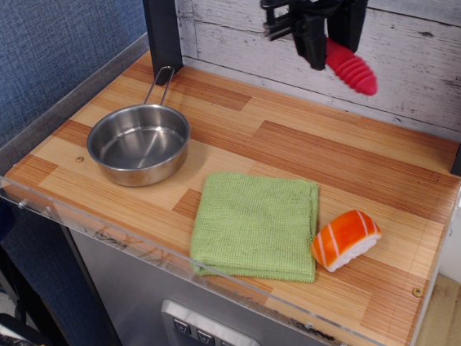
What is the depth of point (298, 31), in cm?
35.7
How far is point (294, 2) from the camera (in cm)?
33.0
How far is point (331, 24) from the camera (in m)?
0.388
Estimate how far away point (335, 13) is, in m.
0.359
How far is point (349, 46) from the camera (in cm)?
37.8
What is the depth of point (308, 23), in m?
0.340
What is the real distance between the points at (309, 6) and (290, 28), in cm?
1.9
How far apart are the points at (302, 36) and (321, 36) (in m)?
0.014
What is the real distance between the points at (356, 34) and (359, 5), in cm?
2.5
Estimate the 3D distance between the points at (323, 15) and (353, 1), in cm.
2.3
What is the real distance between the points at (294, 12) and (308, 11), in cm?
1.2
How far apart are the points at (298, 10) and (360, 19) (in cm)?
5.1
